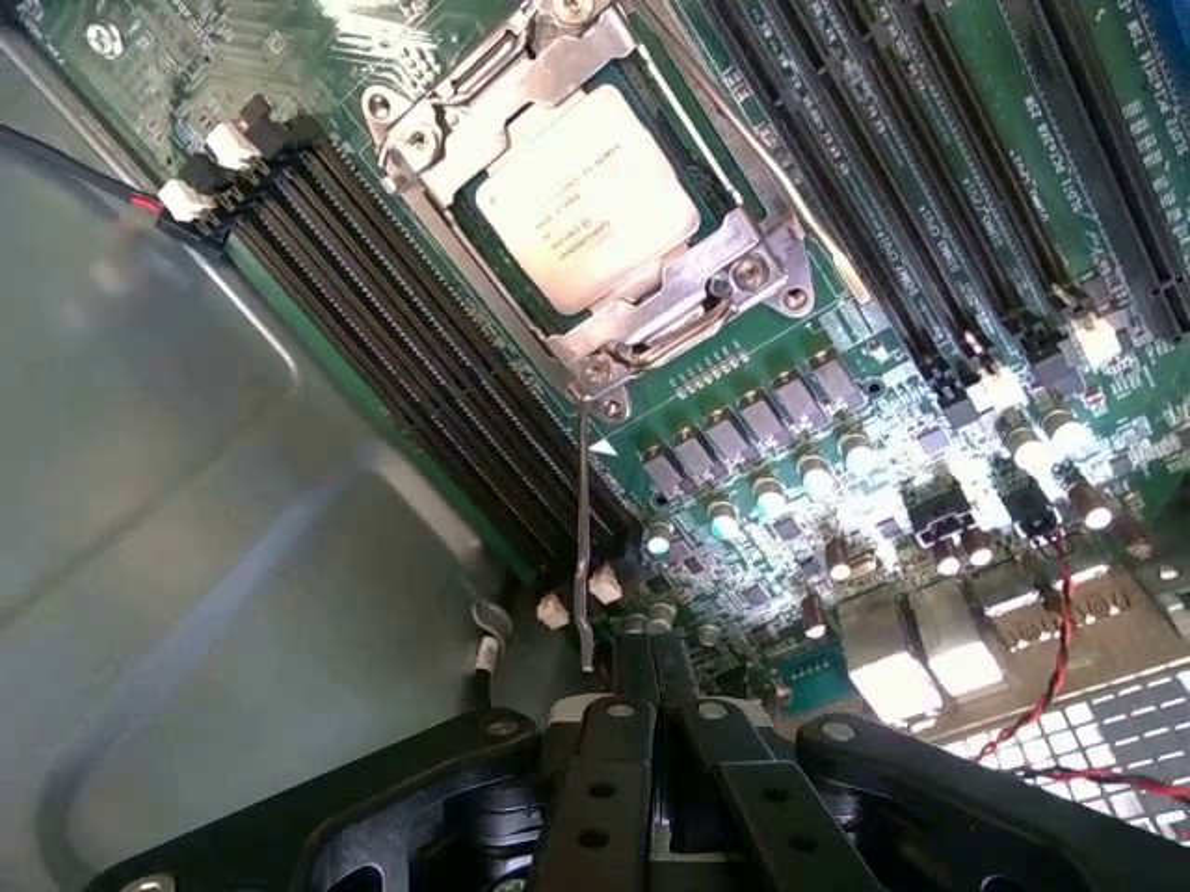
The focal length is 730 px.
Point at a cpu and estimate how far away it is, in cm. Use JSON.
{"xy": [584, 196], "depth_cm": 17.0}
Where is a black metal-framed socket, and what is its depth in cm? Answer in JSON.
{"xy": [735, 275], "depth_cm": 17.5}
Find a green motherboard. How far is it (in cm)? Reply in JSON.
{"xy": [874, 402], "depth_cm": 19.1}
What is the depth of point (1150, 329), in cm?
17.0
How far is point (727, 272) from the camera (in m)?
0.176
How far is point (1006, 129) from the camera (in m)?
0.156
